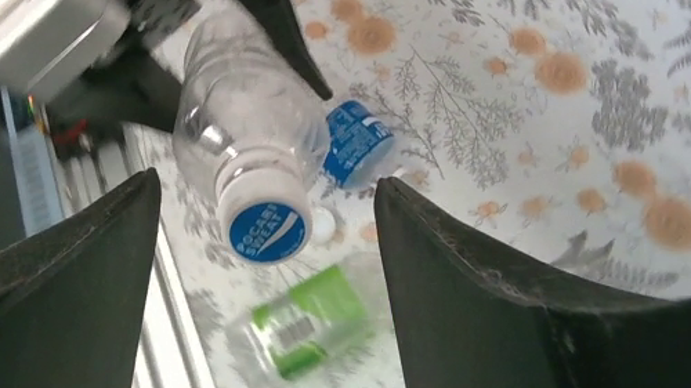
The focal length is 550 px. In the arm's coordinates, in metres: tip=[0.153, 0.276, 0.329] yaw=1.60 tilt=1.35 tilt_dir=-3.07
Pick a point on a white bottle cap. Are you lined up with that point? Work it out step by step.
White bottle cap: pixel (263, 211)
Where the gripper would land if lowered vertically: (282, 211)
Offset right in the image ≈ -0.006 m
Offset up in the image ≈ -0.001 m
Image right, in the arm's axes = (cos(yaw), sin(yaw)) = (cos(1.60), sin(1.60)) = (-0.029, 1.000)
Image up, in the arm's axes = (-sin(yaw), cos(yaw)) = (-1.000, -0.029)
Move = offset right × image right + offset up × image up = -0.006 × (-0.029, 1.000) + (-0.001) × (-1.000, -0.029) = (0.001, -0.006) m
Goal = tip + move = (0.153, 0.276) + (0.001, -0.006) = (0.154, 0.270) m
Distance to move = √(0.001² + (-0.006)²) = 0.006 m
Lined up (within 0.02 m)? 0.006 < 0.02, so yes
